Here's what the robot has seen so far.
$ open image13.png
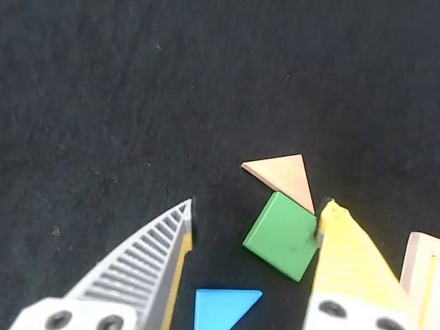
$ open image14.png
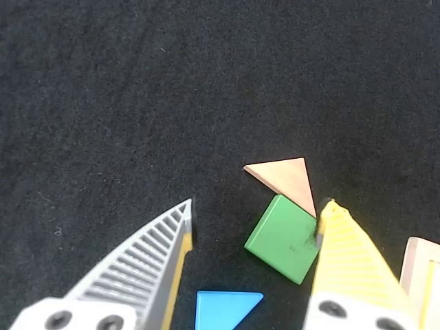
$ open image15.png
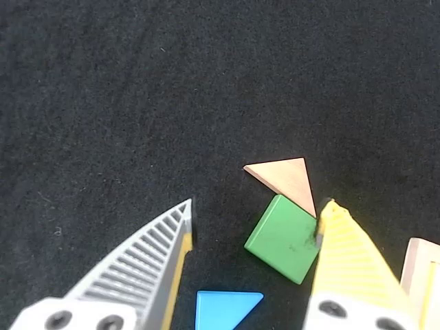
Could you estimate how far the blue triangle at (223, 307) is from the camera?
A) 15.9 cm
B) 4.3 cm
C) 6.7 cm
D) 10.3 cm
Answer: A
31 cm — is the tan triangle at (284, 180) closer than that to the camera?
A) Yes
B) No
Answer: A
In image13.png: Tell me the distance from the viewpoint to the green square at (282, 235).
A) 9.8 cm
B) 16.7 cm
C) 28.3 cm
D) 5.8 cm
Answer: B
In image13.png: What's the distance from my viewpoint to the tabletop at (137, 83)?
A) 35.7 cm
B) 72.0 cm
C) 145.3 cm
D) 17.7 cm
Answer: D
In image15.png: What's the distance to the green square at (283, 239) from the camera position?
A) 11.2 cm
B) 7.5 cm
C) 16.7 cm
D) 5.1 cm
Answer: C
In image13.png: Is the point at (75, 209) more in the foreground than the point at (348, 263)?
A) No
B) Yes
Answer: A
